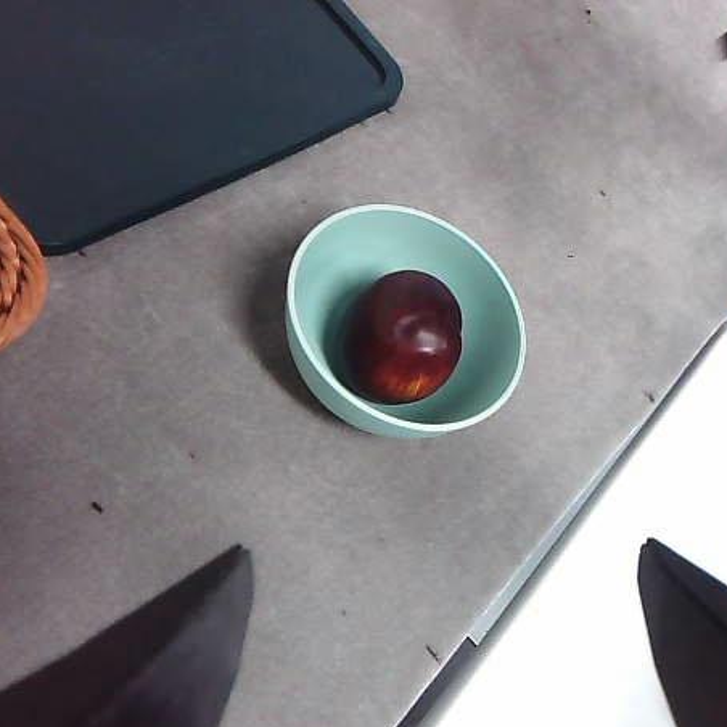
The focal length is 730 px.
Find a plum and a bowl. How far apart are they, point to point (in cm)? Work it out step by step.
Plum: at (402, 336), depth ≈ 33.9 cm
Bowl: at (319, 266), depth ≈ 36.1 cm
Offset across the image ≈ 5.6 cm
Depth offset = 36.1 − 33.9 = 2.2 cm
Straight-line distance = √(offset across the image² + depth offset²) = √(5.6² + 2.2²) = 6.0 cm
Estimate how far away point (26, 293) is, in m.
0.262
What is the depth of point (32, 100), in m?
0.359
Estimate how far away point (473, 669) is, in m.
0.342
